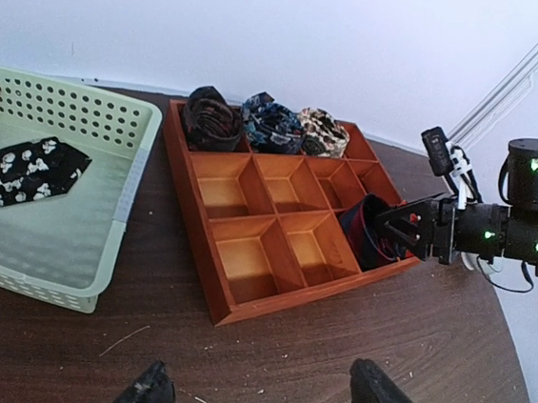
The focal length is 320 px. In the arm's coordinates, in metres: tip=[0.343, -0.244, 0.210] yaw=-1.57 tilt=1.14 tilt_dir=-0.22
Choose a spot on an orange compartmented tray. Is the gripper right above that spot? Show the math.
Orange compartmented tray: at (270, 247)
Going straight down, the gripper lands at: (164, 401)
Error right in the picture: about 0.093 m
Error up in the picture: about 0.172 m
Picture right, in the arm's axes = (cos(yaw), sin(yaw)) = (cos(-1.57), sin(-1.57)) = (0.001, -1.000)
Picture up, in the arm's axes = (-sin(yaw), cos(yaw)) = (1.000, 0.001)
Move = error right * picture right + error up * picture up = 0.093 * (0.001, -1.000) + 0.172 * (1.000, 0.001) = (0.172, -0.093) m
Goal = tip + move = (0.343, -0.244) + (0.172, -0.093) = (0.515, -0.337) m
Distance to move = sqrt(0.172^2 + (-0.093)^2) = 0.196 m
Lined up (within 0.02 m)? 0.196 >= 0.02, so no
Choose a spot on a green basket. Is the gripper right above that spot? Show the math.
Green basket: at (50, 251)
Going straight down, the gripper lands at: (164, 401)
Error right in the picture: about -0.132 m
Error up in the picture: about 0.114 m
Picture right, in the arm's axes = (cos(yaw), sin(yaw)) = (cos(-1.57), sin(-1.57)) = (0.001, -1.000)
Picture up, in the arm's axes = (-sin(yaw), cos(yaw)) = (1.000, 0.001)
Move = error right * picture right + error up * picture up = -0.132 * (0.001, -1.000) + 0.114 * (1.000, 0.001) = (0.114, 0.132) m
Goal = tip + move = (0.343, -0.244) + (0.114, 0.132) = (0.457, -0.112) m
Distance to move = sqrt(0.114^2 + 0.132^2) = 0.174 m
Lined up (within 0.02 m)? 0.174 >= 0.02, so no
